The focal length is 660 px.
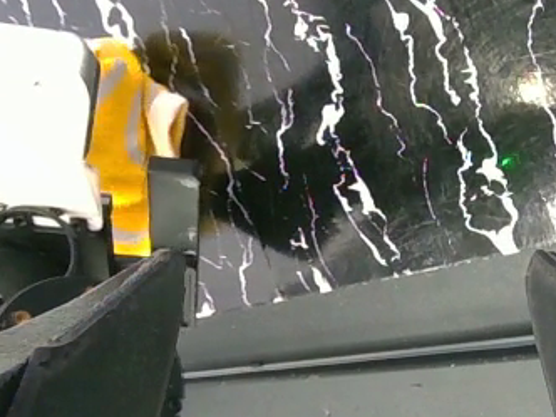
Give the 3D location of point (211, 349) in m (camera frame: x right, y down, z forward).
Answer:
(-0.040, 0.086, 0.416)

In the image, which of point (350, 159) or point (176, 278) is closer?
point (176, 278)

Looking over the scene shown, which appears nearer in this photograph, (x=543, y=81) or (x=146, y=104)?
(x=543, y=81)

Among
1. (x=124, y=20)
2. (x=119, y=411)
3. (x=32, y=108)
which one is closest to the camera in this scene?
(x=119, y=411)

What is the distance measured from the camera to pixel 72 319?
0.361 feet

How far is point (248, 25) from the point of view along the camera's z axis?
1.032 feet

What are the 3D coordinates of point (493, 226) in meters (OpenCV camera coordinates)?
(0.086, 0.007, 0.254)

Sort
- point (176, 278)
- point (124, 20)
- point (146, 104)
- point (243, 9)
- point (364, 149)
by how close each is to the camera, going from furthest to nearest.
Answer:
point (124, 20), point (146, 104), point (243, 9), point (364, 149), point (176, 278)

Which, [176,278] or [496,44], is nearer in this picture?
[176,278]

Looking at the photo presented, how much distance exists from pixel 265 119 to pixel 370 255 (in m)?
0.09

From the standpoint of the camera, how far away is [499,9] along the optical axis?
0.746 feet

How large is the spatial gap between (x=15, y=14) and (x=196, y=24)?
0.596ft

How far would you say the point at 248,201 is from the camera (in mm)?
350

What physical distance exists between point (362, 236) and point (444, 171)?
57mm

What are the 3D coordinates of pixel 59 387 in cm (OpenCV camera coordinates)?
(-3.0, 2.5, 9.5)

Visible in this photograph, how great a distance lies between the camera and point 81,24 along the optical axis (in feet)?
1.34

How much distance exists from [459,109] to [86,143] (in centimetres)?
13.7

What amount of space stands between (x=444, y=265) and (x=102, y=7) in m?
0.25

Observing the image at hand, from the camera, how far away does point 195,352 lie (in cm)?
43.0

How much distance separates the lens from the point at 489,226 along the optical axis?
0.26 m

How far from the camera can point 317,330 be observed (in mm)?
345

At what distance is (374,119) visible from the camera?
0.917 ft

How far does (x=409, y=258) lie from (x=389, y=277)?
1.7 cm
